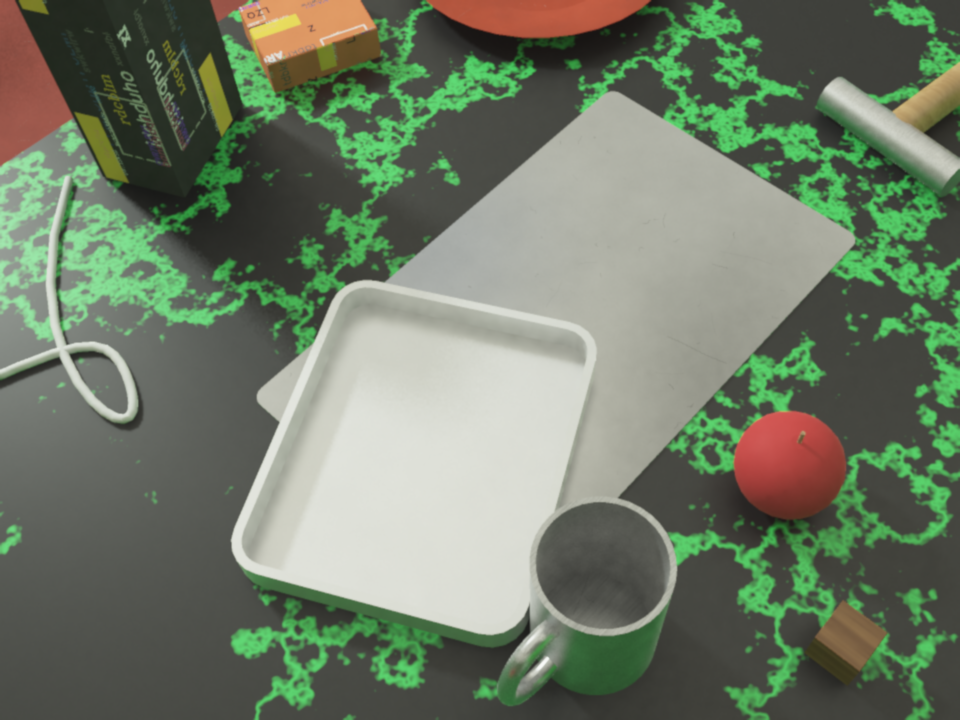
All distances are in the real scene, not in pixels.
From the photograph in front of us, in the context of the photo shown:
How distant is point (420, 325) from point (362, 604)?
195 millimetres

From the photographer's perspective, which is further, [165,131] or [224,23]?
[224,23]

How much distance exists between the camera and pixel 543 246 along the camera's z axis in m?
0.748

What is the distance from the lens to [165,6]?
0.700 m

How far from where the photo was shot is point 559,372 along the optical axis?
0.692 m

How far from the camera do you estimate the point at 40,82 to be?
2.134 metres

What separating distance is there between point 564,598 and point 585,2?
1.605 feet

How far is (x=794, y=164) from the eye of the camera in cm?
77.9

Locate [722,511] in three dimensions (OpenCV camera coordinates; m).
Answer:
(0.142, 0.088, 0.642)

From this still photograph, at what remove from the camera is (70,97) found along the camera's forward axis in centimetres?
73.0

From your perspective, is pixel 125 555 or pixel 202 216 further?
pixel 202 216

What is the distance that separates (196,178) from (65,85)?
11.1 cm

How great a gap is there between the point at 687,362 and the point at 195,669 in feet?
1.134

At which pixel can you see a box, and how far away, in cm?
(308, 38), 82.7 cm

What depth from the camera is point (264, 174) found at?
795 mm

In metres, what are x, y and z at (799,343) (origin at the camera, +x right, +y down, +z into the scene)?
(0.204, -0.011, 0.700)

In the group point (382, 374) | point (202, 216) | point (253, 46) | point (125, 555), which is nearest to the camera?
point (125, 555)

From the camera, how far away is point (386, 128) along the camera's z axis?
81.4cm
